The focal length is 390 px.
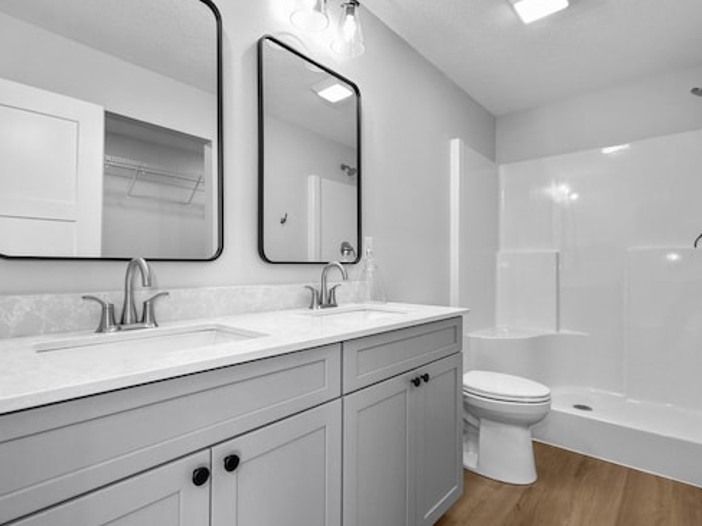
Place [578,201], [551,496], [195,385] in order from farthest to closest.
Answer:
[578,201]
[551,496]
[195,385]

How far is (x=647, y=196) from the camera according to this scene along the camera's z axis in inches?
105

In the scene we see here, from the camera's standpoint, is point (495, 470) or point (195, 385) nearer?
point (195, 385)

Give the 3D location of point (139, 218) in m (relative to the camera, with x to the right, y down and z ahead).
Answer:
(-0.64, -0.13, 1.20)

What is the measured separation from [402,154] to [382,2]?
748mm

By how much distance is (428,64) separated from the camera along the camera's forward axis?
2.51 m

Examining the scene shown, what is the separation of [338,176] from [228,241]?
653mm

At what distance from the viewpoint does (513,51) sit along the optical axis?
2.40 meters

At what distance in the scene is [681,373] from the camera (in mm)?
2456

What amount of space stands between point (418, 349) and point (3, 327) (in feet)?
3.87

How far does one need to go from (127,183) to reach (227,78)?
54 centimetres

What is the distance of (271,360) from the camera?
0.90m

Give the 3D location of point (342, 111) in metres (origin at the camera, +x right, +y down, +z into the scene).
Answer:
(-0.04, -0.72, 1.87)

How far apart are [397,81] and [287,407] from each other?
1936 millimetres

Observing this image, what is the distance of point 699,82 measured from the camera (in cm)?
252

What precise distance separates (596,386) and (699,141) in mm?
1738

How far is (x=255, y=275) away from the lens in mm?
1500

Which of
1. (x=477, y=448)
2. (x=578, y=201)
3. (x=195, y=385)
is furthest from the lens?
(x=578, y=201)

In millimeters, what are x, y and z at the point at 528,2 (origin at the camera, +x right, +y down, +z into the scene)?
(859, -1259, 1912)

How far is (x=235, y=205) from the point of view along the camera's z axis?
56.8 inches

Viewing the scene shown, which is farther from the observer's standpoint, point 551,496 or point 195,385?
point 551,496

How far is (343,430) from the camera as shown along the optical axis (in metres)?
1.09

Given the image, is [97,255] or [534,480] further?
[534,480]
